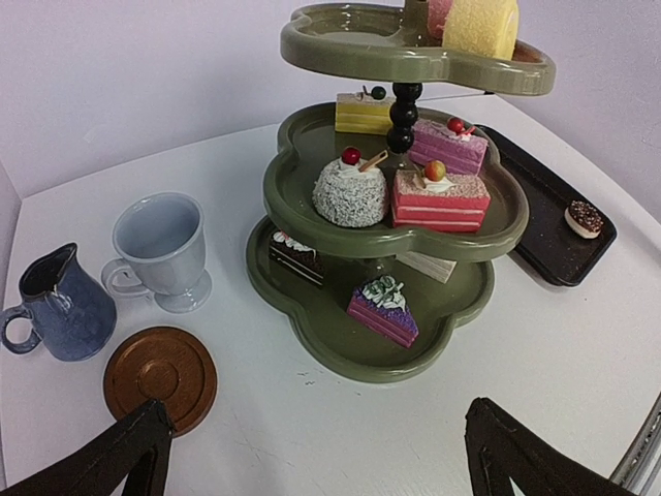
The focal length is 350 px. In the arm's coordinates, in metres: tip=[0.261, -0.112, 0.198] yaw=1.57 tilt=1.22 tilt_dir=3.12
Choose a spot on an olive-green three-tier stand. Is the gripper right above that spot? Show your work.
Olive-green three-tier stand: pixel (409, 54)
Spot straight below the gripper: (304, 482)
Offset right in the image: about 0.039 m
Offset up in the image: about 0.144 m
Image right, in the arm's axes = (cos(yaw), sin(yaw)) = (cos(1.57), sin(1.57)) = (0.001, 1.000)
Image up, in the arm's axes = (-sin(yaw), cos(yaw)) = (-1.000, 0.001)
Move = offset right * image right + offset up * image up = 0.039 * (0.001, 1.000) + 0.144 * (-1.000, 0.001) = (-0.144, 0.039) m
Goal = tip + move = (0.261, -0.112) + (-0.144, 0.039) = (0.117, -0.073) m
Length of the move = sqrt((-0.144)^2 + 0.039^2) = 0.149 m
Lined up (within 0.02 m)? 0.149 >= 0.02, so no
